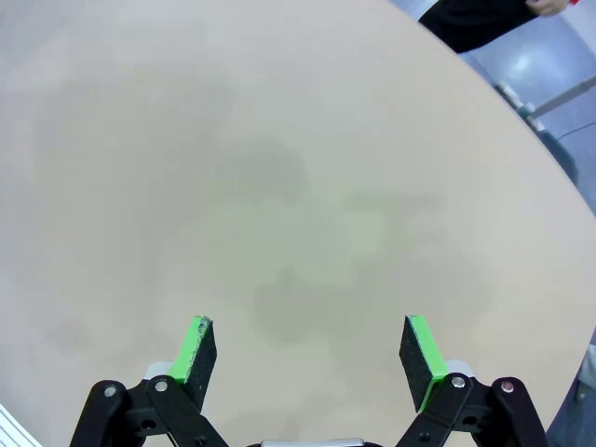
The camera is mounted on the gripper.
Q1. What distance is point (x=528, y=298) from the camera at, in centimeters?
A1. It's 30.2 cm away.

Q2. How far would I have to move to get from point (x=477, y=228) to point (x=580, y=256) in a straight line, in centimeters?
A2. Around 19.7 cm.

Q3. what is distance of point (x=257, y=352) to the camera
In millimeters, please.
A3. 252 mm.

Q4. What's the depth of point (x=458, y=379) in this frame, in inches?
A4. It's 3.9 in away.

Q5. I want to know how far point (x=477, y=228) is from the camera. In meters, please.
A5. I'd estimate 0.298 m.

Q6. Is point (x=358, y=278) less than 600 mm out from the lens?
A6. yes

